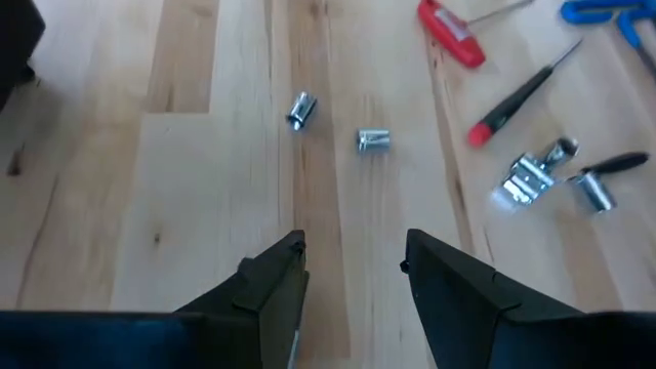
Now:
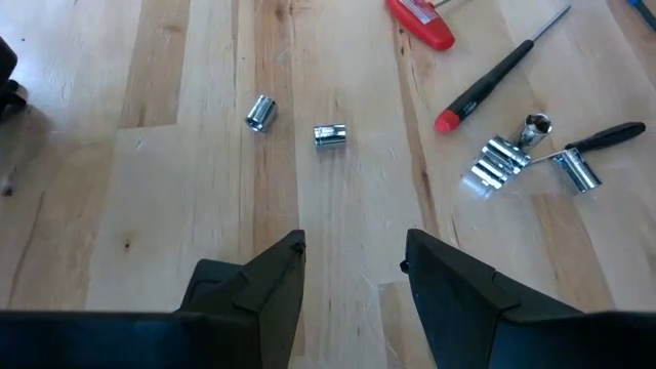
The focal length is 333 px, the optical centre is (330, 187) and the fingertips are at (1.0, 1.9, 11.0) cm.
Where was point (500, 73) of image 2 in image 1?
[526, 94]
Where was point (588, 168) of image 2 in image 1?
[606, 191]
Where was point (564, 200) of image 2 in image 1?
[582, 219]
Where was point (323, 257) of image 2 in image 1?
[365, 262]
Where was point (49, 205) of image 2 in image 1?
[65, 190]
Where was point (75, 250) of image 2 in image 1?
[97, 241]
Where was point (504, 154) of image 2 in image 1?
[533, 172]
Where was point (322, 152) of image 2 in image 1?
[362, 155]
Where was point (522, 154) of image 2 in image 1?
[548, 173]
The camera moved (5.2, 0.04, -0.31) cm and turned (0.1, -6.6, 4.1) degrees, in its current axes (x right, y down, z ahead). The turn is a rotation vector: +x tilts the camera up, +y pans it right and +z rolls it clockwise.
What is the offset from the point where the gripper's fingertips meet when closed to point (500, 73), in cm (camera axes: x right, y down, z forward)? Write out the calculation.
In image 1: (526, 94)
Lens distortion: small
With the camera's turn undone = (526, 94) rotated by (-0.1, 6.6, -4.1) degrees = (574, 71)
Disparity in x = 574 − 500 = 74 px
Pixels from centre = 574 − 330 = 244 px
Depth = (focal length × move right − pixels from centre × move ahead) / disparity = (333 × 5.2 − 244 × (-0.31)) / 74 = (1731.6 − (-75.64)) / 74 = 1807.24 / 74 = 24.4 cm
Right of the camera ≈ 12.6 cm
Down from the camera ≈ -8.5 cm
From the fingertips = (right, down, depth) − fingertips = (12.6, -8.5, 24.4) − (1.0, 1.9, 11.0) = (11.6, -10.4, 13.4) cm
Between the fingers? no
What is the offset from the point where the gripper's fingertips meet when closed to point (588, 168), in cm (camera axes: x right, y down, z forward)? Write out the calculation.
In image 1: (606, 191)
Lens distortion: small
With the camera's turn undone = (606, 191) rotated by (-0.1, 6.6, -4.1) degrees = (677, 169)
Disparity in x = 677 − 588 = 89 px
Pixels from centre = 677 − 330 = 347 px
Depth = (focal length × move right − pixels from centre × move ahead) / disparity = (333 × 5.2 − 347 × (-0.31)) / 89 = (1731.6 − (-107.57)) / 89 = 1839.17 / 89 = 20.7 cm
Right of the camera ≈ 16.3 cm
Down from the camera ≈ -1.2 cm
From the fingertips = (right, down, depth) − fingertips = (16.3, -1.2, 20.7) − (1.0, 1.9, 11.0) = (15.3, -3.1, 9.7) cm
Between the fingers? no
